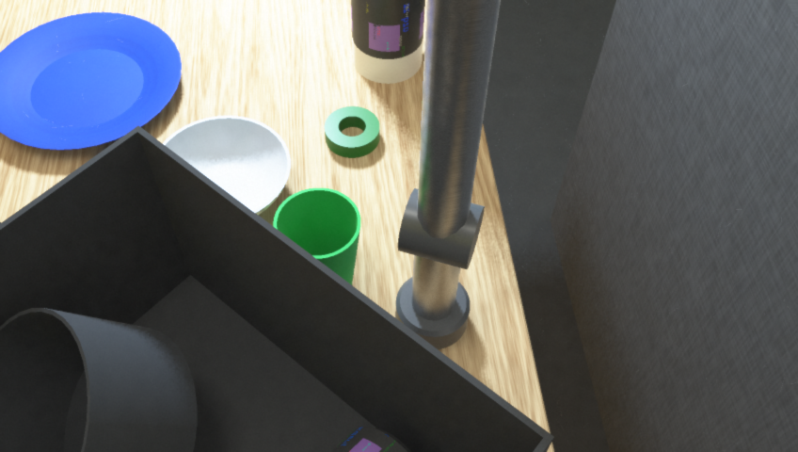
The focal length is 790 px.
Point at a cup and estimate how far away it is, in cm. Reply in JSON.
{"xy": [323, 227], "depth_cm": 77.4}
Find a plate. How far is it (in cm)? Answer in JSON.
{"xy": [86, 80], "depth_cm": 96.5}
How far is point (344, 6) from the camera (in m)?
1.061
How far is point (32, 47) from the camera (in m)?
0.981
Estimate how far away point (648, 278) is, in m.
1.313
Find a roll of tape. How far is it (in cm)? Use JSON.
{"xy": [352, 143], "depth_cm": 89.5}
